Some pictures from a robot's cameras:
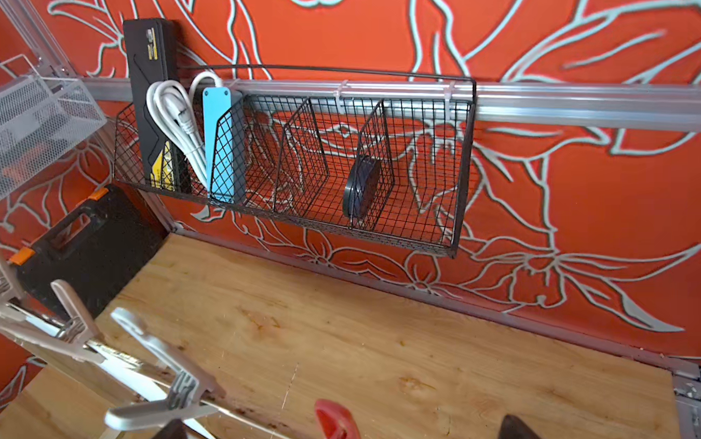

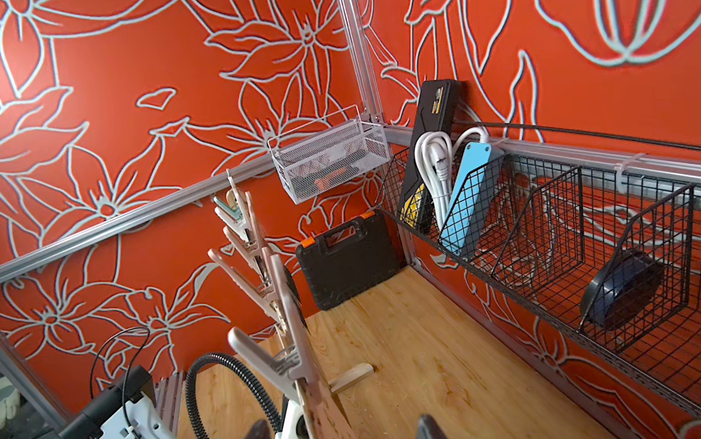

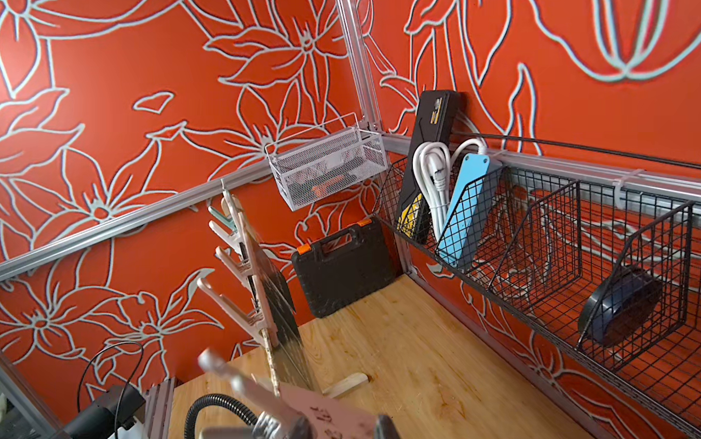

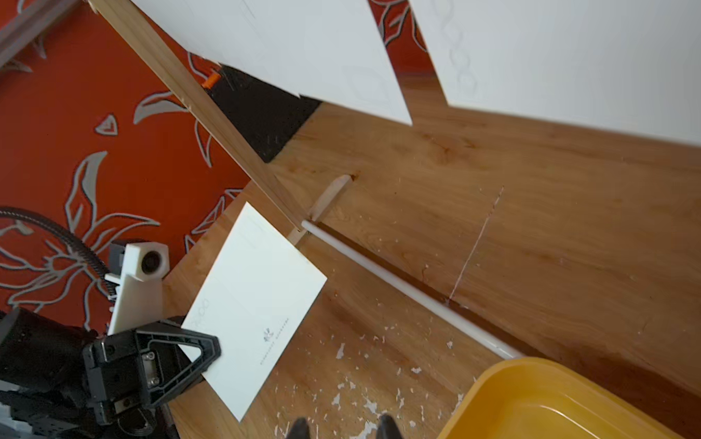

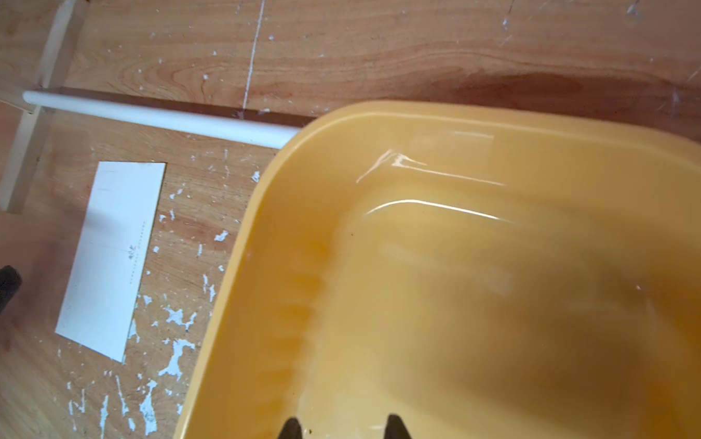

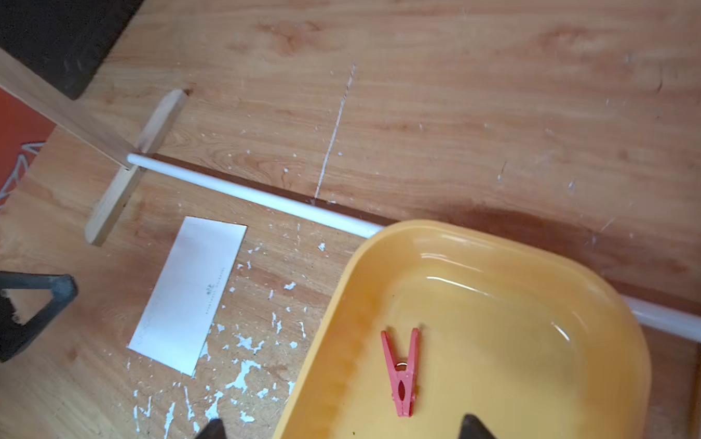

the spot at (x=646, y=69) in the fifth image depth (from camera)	6.0 in
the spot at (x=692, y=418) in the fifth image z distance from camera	4.2 in
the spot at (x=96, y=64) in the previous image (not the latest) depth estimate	13.9 in
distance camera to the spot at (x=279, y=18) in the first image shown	18.4 in
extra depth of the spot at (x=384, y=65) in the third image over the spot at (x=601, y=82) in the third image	16.8 in
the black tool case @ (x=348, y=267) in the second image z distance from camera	39.0 in
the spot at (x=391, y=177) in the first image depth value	20.5 in
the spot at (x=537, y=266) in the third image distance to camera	22.8 in
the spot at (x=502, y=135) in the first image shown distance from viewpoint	17.7 in
